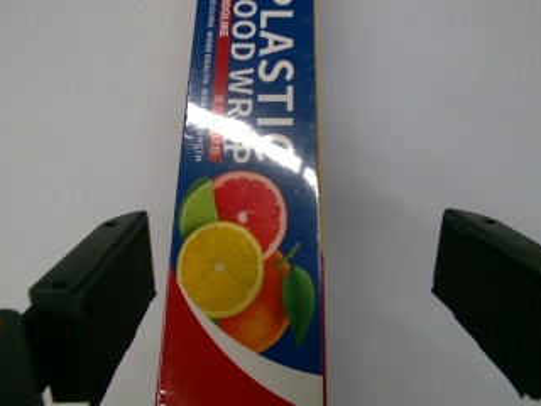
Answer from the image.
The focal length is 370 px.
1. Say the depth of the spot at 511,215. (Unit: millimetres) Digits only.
187
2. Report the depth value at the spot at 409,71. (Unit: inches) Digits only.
8.4
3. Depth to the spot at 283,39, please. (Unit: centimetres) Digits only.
14.8
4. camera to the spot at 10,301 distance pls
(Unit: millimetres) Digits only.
169
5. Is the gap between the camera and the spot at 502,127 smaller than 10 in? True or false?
True
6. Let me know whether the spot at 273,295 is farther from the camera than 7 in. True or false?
False
